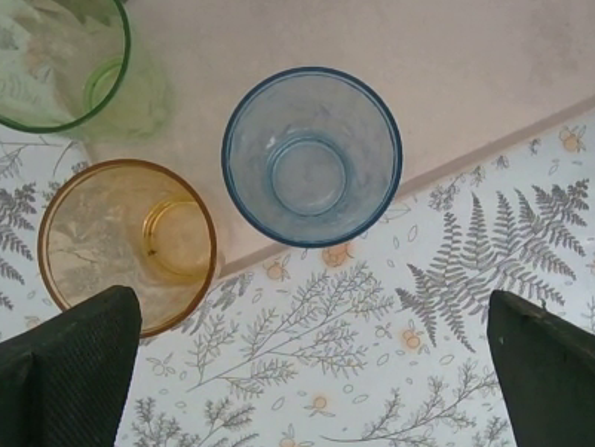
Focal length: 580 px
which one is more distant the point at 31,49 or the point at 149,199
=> That's the point at 149,199.
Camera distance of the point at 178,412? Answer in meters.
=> About 0.412 m.
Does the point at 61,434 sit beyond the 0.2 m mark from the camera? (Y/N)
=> N
